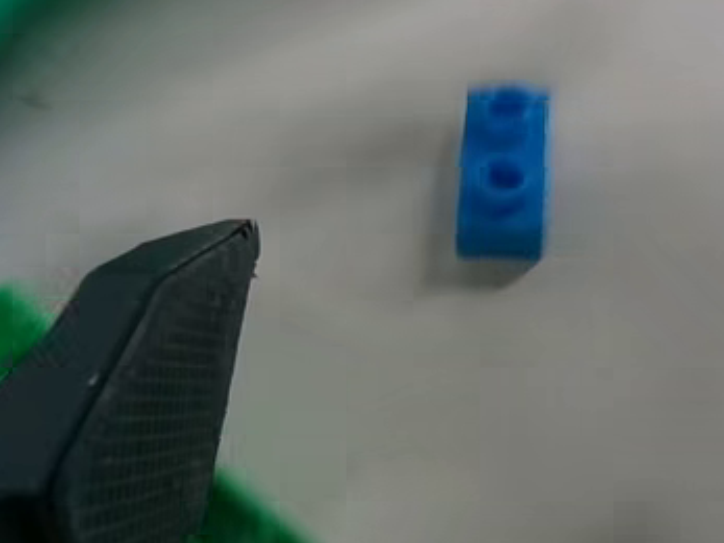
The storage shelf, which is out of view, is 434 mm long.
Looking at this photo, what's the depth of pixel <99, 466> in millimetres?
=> 65
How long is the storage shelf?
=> The storage shelf is 434 mm long.
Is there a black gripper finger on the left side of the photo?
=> Yes, there is.
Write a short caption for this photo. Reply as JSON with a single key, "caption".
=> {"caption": "A black gripper finger near a blue toy brick on a pale surface"}
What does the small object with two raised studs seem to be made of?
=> Plastic
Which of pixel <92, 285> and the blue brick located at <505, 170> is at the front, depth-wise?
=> pixel <92, 285>
